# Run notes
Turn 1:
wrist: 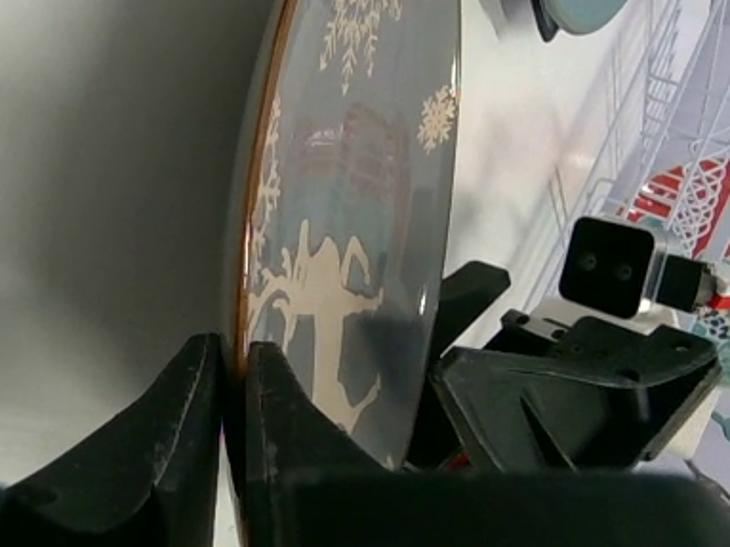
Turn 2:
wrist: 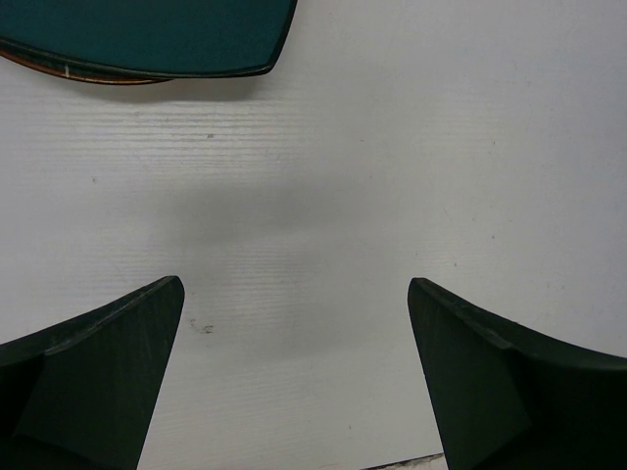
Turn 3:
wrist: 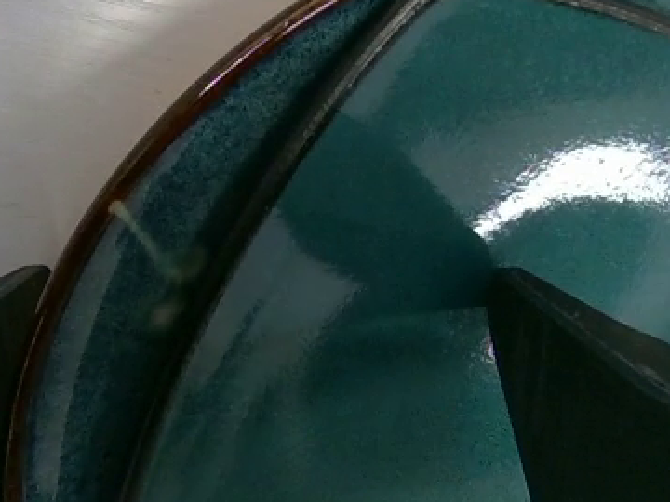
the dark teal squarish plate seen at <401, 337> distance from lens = 13.6 cm
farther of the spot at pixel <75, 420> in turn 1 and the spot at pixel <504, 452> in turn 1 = the spot at pixel <504, 452> in turn 1
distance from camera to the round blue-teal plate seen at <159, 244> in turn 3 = 11.5 cm
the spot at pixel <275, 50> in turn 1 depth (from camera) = 14.0 cm
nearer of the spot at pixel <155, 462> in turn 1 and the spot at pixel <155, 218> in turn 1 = the spot at pixel <155, 462> in turn 1
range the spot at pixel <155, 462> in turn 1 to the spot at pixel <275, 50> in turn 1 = 8.5 cm
